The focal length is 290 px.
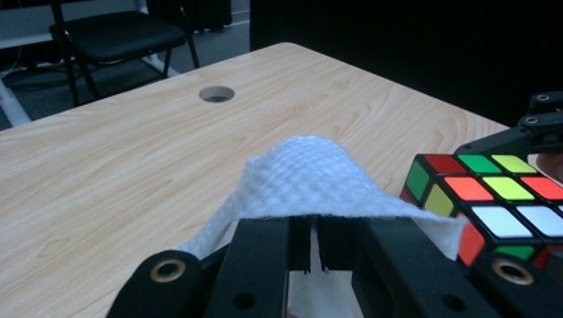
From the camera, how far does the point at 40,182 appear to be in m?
0.266

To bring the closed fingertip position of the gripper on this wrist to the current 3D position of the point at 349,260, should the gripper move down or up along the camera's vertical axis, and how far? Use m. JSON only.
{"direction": "down", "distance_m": 0.020}

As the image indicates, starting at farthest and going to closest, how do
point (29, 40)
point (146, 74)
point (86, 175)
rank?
point (146, 74) > point (29, 40) > point (86, 175)

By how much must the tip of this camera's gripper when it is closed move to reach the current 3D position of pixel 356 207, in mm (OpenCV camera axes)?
(9, 5, -40)

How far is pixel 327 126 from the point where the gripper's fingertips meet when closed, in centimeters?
26.4

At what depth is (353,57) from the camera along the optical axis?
3.335 feet

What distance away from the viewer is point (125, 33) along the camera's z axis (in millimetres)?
1011

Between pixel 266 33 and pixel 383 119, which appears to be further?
pixel 266 33

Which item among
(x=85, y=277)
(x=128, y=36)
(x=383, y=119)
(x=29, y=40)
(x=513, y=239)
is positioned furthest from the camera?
(x=29, y=40)

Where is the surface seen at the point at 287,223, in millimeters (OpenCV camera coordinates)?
(1, 16, 70)

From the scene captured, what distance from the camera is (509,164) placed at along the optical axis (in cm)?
13.5

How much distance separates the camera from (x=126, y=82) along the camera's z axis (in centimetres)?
158.4

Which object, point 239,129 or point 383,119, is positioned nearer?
point 239,129

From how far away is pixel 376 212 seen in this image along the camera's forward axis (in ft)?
0.234

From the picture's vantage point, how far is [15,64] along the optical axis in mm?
1545

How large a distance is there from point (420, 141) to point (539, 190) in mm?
252

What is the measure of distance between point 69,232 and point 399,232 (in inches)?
10.18

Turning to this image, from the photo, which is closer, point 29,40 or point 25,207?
point 25,207

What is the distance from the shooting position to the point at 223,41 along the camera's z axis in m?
2.069

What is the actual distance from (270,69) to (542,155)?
394mm

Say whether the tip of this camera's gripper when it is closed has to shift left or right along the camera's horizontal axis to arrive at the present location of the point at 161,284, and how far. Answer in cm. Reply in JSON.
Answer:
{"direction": "left", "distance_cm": 3.2}

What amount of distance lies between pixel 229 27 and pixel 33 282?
240.5cm

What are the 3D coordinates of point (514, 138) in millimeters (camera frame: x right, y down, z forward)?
(116, -10, 142)

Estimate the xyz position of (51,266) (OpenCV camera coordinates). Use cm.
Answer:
(-16.7, 7.8, 20.7)

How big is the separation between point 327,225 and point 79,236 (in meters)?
0.233

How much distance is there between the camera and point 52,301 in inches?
7.45

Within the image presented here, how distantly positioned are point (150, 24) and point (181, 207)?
109.5cm
